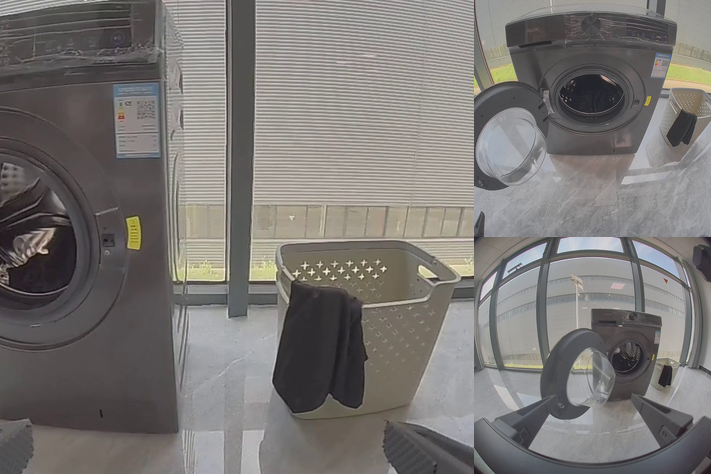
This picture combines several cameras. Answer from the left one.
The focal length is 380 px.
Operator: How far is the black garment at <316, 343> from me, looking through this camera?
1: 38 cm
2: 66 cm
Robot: 2
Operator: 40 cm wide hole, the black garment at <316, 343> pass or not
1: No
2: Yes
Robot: 2
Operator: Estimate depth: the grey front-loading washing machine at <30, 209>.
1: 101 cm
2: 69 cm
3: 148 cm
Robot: 2
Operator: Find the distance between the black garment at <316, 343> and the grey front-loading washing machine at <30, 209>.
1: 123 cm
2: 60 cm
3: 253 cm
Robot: 2
